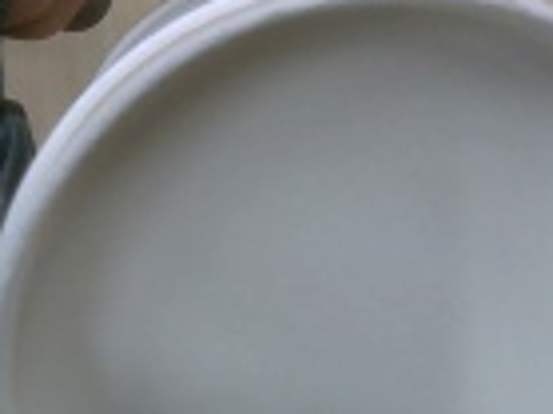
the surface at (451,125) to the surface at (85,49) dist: 9.6in.
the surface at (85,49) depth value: 11.7in.
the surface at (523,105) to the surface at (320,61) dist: 0.7in.
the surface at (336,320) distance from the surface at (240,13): 1.0in.
